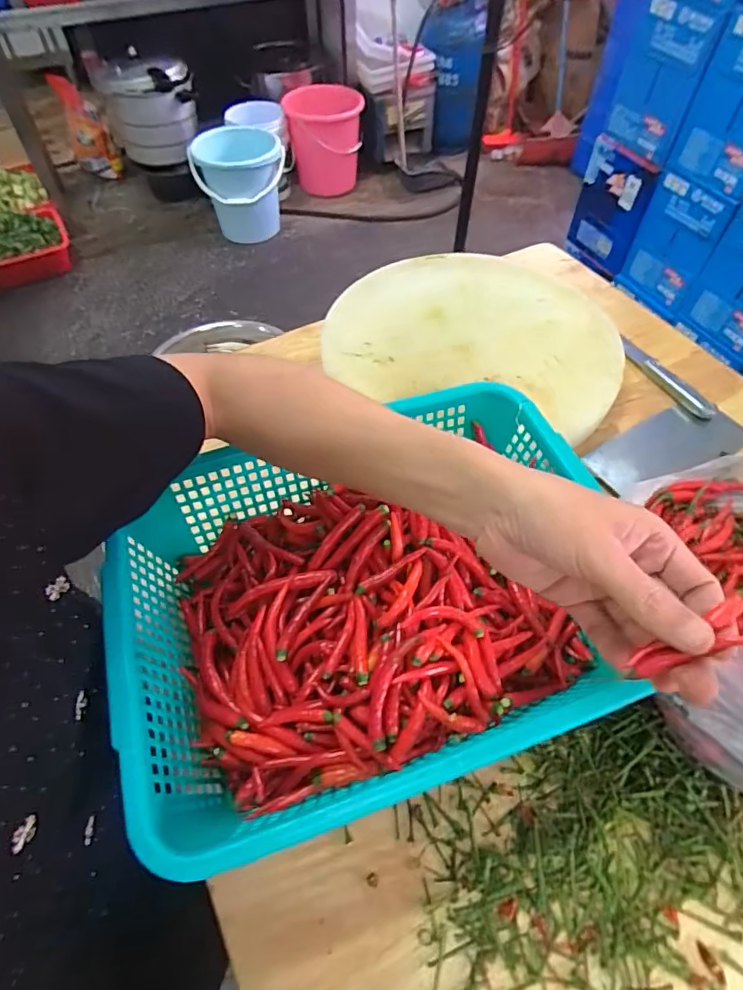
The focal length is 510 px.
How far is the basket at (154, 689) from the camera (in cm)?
42.1
